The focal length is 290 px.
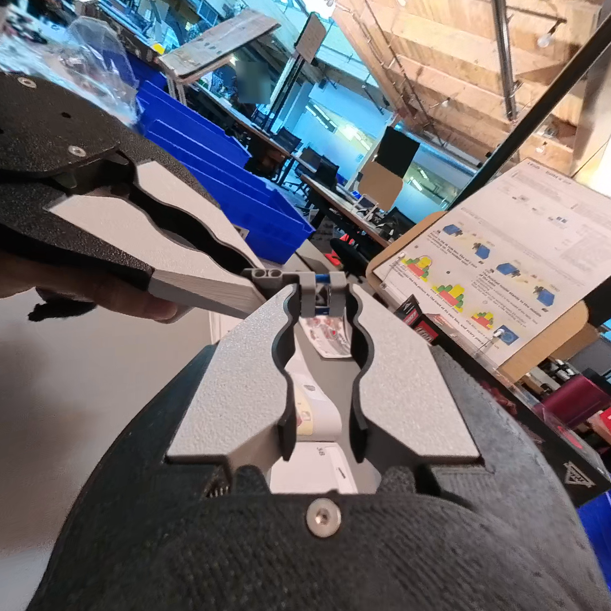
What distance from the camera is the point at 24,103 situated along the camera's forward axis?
13.3 cm

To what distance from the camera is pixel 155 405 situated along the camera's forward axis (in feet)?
0.247

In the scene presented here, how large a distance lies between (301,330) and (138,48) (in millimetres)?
1484

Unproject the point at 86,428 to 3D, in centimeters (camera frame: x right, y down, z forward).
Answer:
(-14.3, 8.1, 19.9)

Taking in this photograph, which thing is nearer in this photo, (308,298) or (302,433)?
(308,298)

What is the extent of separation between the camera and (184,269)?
5.20 inches

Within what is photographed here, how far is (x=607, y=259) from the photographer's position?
47.5cm

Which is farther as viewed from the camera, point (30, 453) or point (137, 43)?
point (137, 43)

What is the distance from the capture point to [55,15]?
1805mm

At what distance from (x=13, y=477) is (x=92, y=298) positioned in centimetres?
11.3

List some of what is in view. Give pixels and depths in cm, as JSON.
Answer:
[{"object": "dark grey beam", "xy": [266, 274], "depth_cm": 15.0}]

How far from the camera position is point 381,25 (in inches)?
194.06

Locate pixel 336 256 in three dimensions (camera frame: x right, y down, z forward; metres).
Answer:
(0.352, -0.523, 3.198)

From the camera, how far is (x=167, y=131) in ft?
1.906

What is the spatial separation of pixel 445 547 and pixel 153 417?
0.066m

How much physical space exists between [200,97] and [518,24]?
386.1 cm

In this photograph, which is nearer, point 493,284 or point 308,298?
point 308,298

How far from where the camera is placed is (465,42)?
416.3 centimetres
